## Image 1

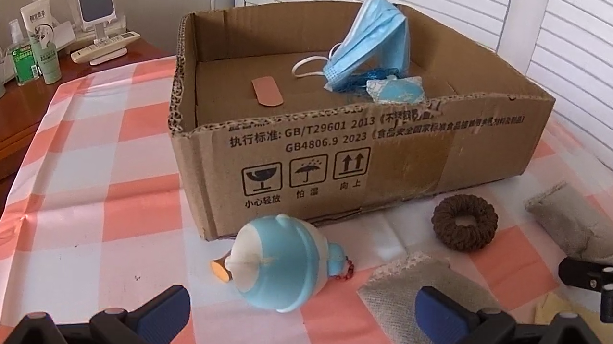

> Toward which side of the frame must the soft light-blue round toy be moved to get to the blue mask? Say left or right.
Right
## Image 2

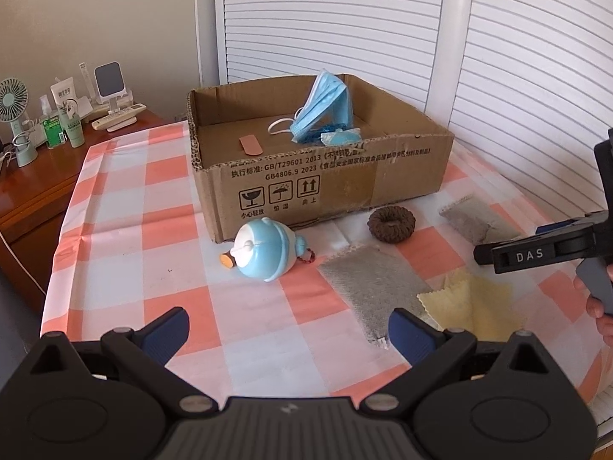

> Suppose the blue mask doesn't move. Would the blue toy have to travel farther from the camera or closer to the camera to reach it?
Farther
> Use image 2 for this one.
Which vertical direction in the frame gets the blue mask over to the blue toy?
Down
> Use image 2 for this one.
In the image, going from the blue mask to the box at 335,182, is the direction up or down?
Down
